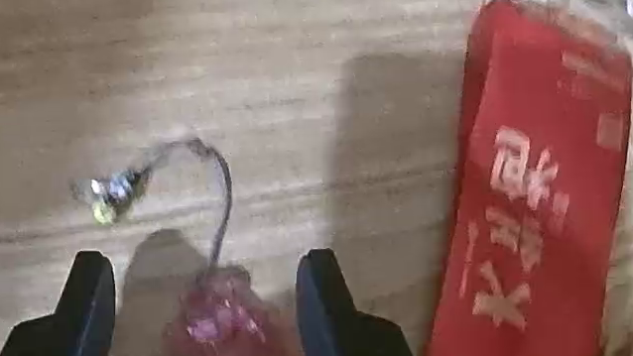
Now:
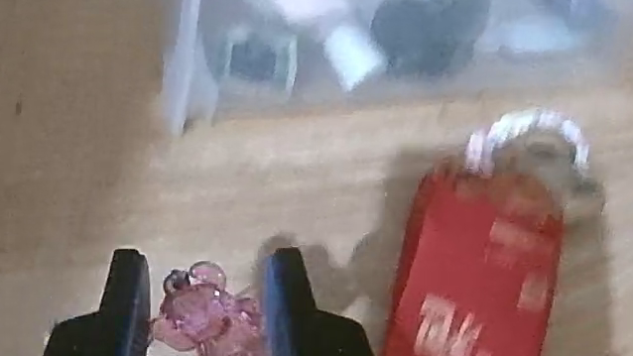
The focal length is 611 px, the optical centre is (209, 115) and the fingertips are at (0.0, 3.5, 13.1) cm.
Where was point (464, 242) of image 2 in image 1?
[533, 73]
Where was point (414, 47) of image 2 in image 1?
out of view
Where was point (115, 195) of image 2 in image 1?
[142, 22]
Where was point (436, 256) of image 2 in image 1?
[505, 86]
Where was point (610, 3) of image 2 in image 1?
out of view
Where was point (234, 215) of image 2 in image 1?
[277, 40]
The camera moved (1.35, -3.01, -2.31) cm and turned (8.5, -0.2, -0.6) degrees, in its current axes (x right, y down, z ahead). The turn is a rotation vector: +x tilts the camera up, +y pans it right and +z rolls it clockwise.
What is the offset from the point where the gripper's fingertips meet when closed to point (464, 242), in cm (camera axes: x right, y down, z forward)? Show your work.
In image 1: (533, 73)
Lens distortion: too large to triangulate
Depth by eye: about 18.8 cm
Right of the camera: about 8.5 cm
Down from the camera: about 4.2 cm
From the fingertips = (right, down, depth) - fingertips = (8.5, 4.2, 18.8) - (0.0, 3.5, 13.1) = (8.5, 0.7, 5.7) cm
Between the fingers? no
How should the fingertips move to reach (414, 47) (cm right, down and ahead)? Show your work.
In image 1: out of view, so can't triangulate
Depth by eye: about 23.5 cm
Right of the camera: about 8.2 cm
Down from the camera: about -2.7 cm
From the fingertips = (right, down, depth) - fingertips = (8.2, -2.7, 23.5) - (0.0, 3.5, 13.1) = (8.2, -6.2, 10.4) cm
Between the fingers? no
